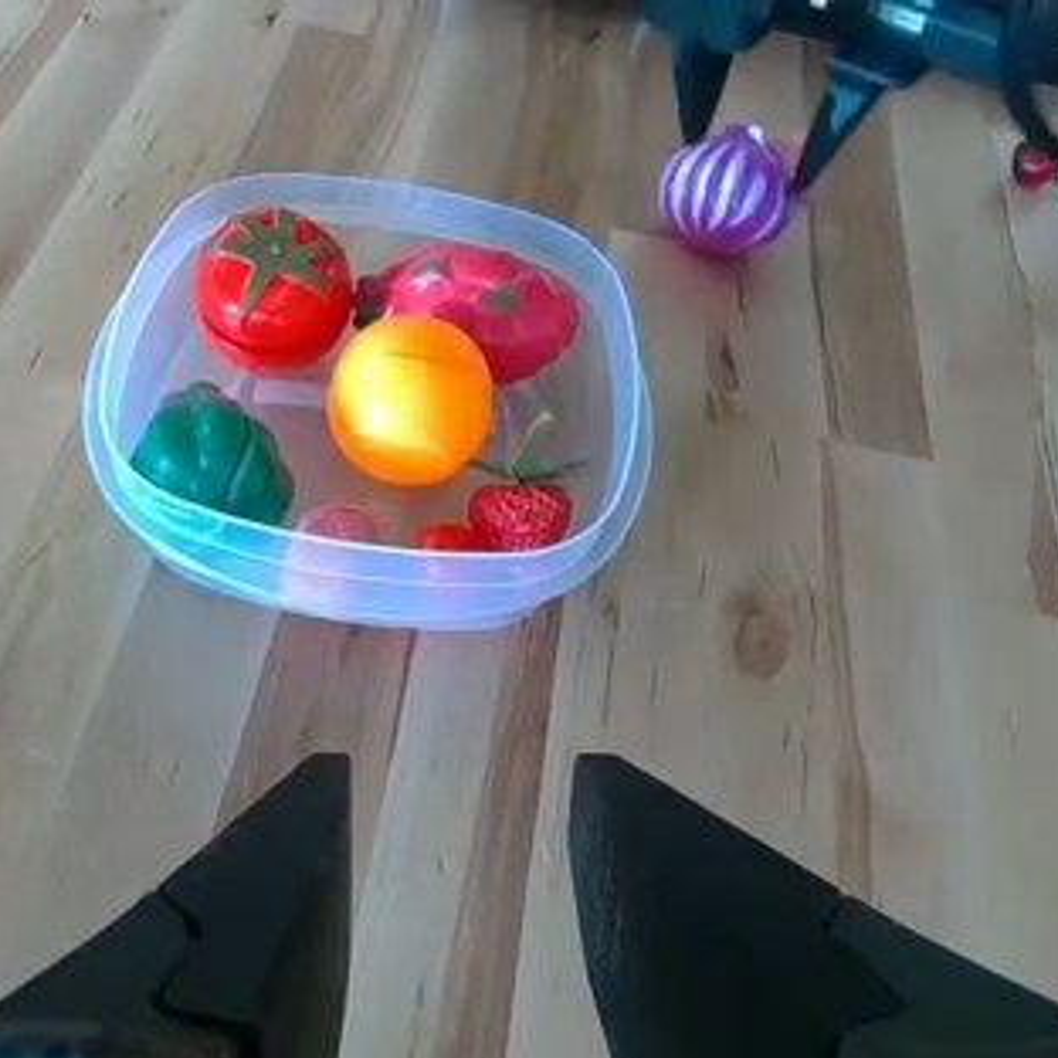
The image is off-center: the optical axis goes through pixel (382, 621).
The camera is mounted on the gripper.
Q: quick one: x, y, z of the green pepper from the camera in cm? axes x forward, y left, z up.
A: (31.5, 4.9, 4.6)
